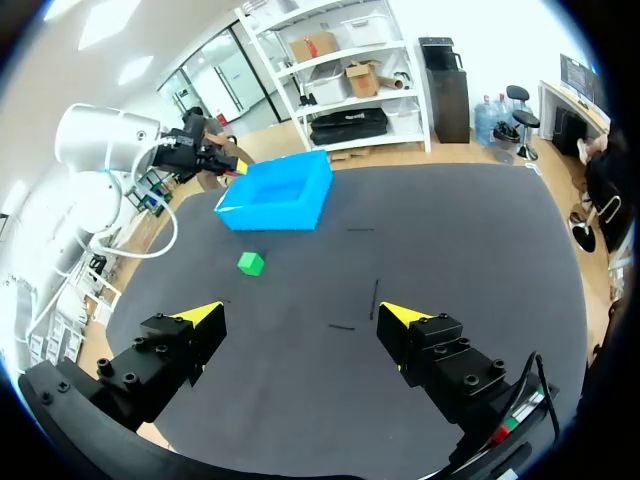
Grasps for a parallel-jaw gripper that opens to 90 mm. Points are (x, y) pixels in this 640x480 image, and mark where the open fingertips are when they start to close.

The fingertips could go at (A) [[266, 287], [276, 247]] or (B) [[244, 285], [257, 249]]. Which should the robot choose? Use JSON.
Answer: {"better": "B", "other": "misses"}

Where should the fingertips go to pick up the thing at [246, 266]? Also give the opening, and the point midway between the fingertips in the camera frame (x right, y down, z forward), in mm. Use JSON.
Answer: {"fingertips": [[241, 276], [266, 255]], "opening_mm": 61, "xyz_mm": [-99, 61, 373]}

